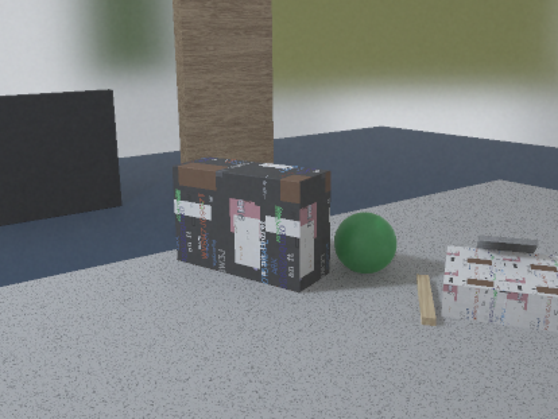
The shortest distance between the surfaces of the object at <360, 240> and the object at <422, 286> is 2.9 cm.
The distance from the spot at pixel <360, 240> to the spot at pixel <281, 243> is 8.4 cm.
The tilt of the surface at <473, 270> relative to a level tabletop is 0 degrees.
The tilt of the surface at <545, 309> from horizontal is 90 degrees.
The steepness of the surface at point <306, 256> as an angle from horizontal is 90 degrees.
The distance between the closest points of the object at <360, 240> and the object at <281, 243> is 0.6 cm.
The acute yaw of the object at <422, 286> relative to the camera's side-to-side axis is 79 degrees.
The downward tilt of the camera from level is 16 degrees.
